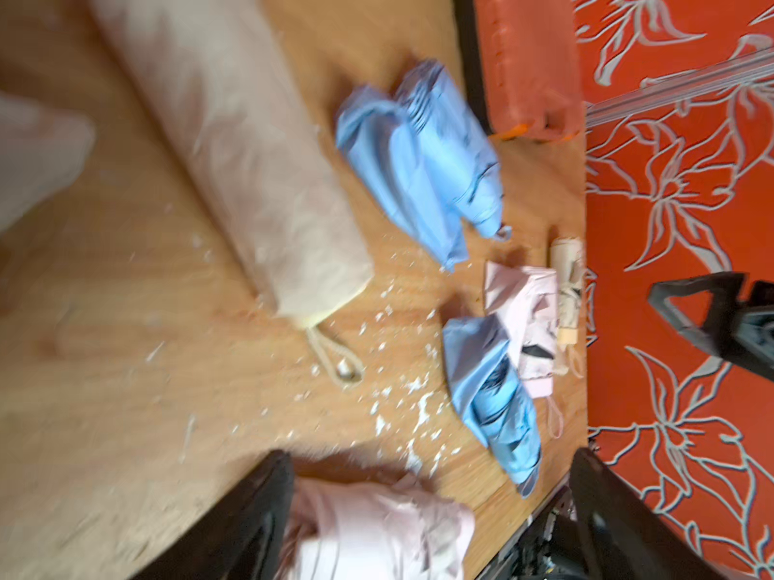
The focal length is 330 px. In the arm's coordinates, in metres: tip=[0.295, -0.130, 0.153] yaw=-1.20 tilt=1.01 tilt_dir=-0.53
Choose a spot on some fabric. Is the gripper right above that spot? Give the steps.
Fabric: at (491, 399)
Going straight down, the gripper lands at: (240, 393)
Error right in the picture ≈ 0.212 m
Error up in the picture ≈ -0.038 m
Picture right, in the arm's axes = (cos(yaw), sin(yaw)) = (cos(-1.20), sin(-1.20)) = (0.362, -0.932)
Picture up, in the arm's axes = (-sin(yaw), cos(yaw)) = (0.932, 0.362)
Move = error right · picture right + error up · picture up = 0.212 · (0.362, -0.932) + (-0.038) · (0.932, 0.362) = (0.041, -0.211) m
New position = tip + move = (0.295, -0.130) + (0.041, -0.211) = (0.336, -0.341) m
Length of the move = √(0.041² + (-0.211)²) = 0.215 m
Lined up (within 0.02 m)? 0.215 ≥ 0.02, so no
